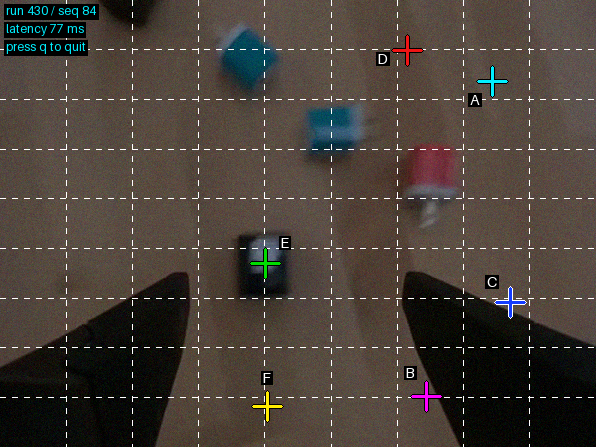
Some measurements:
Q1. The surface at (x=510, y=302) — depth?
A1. 285 millimeters

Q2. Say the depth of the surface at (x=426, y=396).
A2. 265 millimeters

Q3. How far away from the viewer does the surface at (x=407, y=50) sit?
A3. 302 millimeters

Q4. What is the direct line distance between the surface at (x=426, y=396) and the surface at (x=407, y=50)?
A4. 241 millimeters

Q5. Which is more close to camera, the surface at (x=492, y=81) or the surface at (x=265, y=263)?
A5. the surface at (x=265, y=263)

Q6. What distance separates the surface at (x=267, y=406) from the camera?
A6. 248 millimeters

